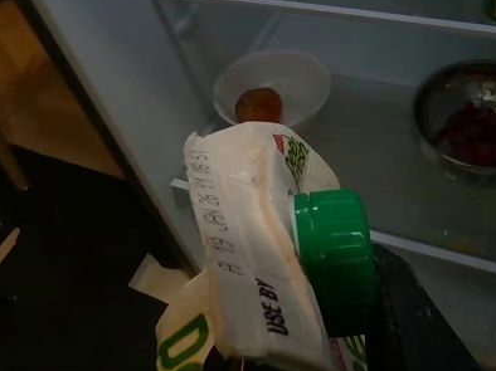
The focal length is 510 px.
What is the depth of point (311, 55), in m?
0.672
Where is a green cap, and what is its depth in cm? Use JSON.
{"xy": [331, 259], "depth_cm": 8.2}
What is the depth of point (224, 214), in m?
0.081
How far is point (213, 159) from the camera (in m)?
0.093
